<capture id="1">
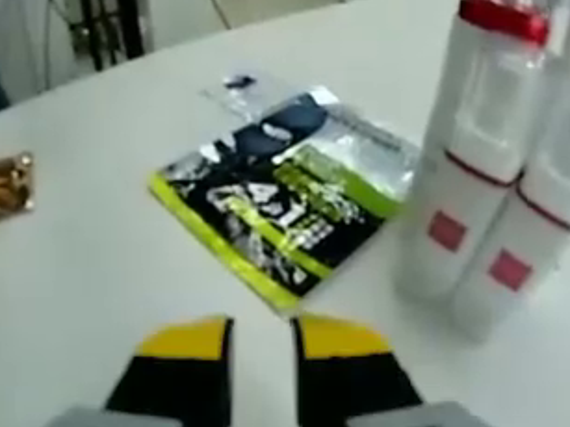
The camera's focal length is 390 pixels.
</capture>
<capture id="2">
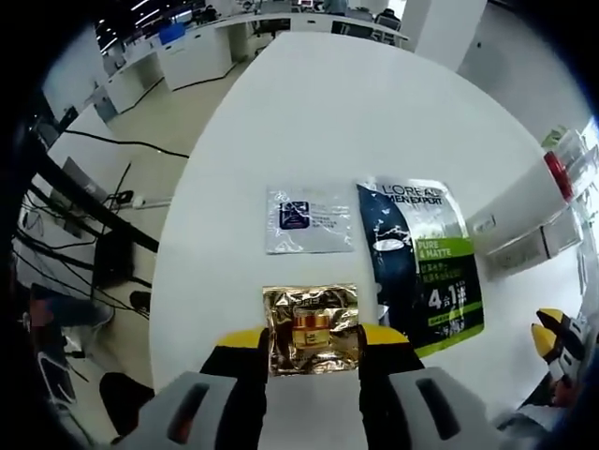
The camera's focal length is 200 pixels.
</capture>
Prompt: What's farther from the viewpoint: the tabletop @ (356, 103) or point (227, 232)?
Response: tabletop @ (356, 103)

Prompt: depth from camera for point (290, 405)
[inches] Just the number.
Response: 4

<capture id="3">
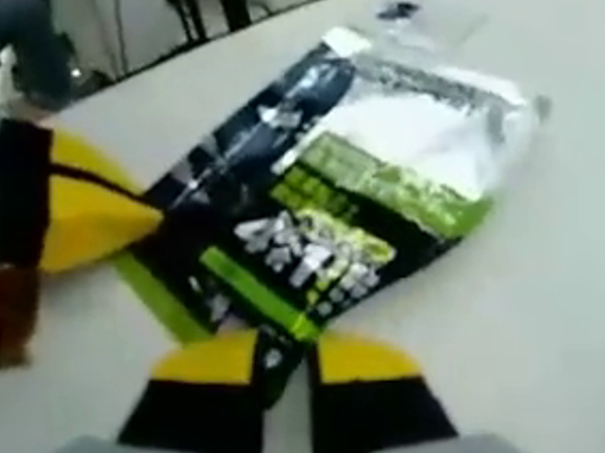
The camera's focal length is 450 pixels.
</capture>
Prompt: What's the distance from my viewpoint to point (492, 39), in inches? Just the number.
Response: 9

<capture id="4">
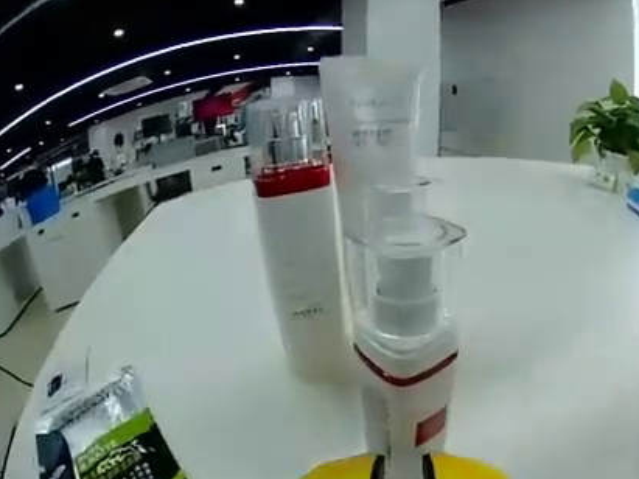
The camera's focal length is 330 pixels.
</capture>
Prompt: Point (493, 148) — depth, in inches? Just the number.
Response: 103

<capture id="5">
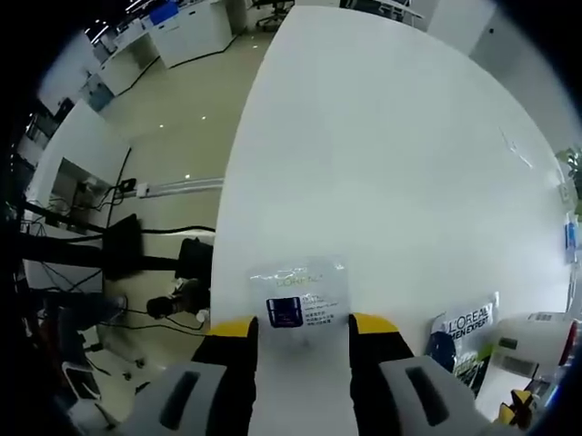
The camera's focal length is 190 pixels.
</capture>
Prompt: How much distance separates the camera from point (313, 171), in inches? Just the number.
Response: 5

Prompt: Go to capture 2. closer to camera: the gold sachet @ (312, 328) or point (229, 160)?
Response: gold sachet @ (312, 328)

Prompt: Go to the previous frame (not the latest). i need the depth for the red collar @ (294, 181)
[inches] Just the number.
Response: 6

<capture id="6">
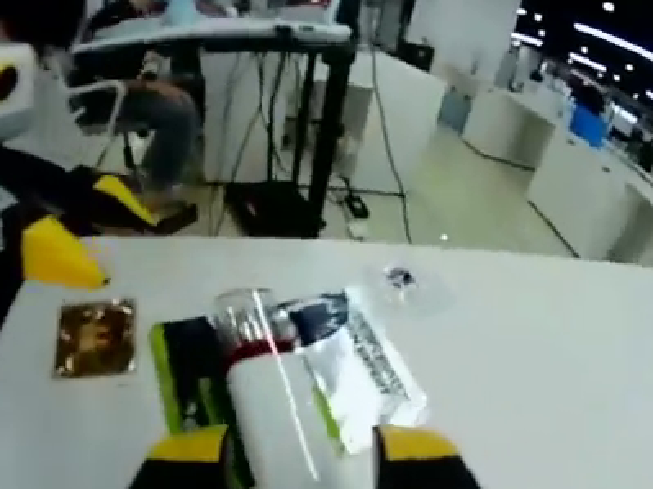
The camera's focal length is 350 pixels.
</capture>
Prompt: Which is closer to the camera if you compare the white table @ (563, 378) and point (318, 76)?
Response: white table @ (563, 378)

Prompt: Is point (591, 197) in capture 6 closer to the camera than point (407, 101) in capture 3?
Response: No

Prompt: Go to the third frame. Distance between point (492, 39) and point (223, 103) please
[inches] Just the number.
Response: 6

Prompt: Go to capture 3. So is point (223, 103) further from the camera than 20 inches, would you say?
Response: No

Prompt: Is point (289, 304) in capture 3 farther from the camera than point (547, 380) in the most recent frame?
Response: No

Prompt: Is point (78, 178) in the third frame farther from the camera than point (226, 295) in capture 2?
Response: Yes

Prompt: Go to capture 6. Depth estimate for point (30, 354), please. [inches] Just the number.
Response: 6

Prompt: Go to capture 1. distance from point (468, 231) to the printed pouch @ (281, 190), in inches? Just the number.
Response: 5

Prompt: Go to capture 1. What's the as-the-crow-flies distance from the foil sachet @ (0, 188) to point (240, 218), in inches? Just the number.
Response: 7

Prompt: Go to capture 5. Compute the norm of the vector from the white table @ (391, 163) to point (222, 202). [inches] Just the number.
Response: 5

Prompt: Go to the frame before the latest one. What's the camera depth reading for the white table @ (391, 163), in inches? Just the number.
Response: 5

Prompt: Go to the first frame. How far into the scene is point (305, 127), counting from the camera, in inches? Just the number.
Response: 11

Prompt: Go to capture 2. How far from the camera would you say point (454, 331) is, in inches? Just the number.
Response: 5

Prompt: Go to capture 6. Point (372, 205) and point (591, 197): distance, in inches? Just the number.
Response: 63

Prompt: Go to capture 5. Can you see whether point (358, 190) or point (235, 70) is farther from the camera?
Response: point (235, 70)

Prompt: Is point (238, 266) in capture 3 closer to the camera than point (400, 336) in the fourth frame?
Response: No

